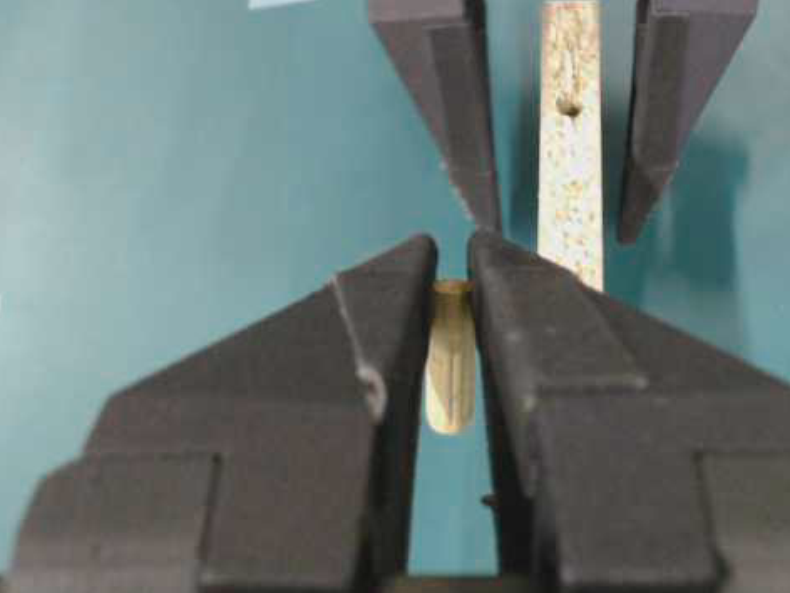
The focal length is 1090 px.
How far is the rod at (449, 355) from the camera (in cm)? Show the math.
Physical size ≈ 2.1 cm
Edge pixels: (449, 280), (449, 434)
Size in pixels = 434 − 280 = 154 px
Distance from the camera = focal length × physical size ÷ size in pixels = 1090 × 2.1 ÷ 154 = 14.9 cm
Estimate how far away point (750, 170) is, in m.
0.316
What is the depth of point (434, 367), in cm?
14.5
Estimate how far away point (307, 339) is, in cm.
10.7
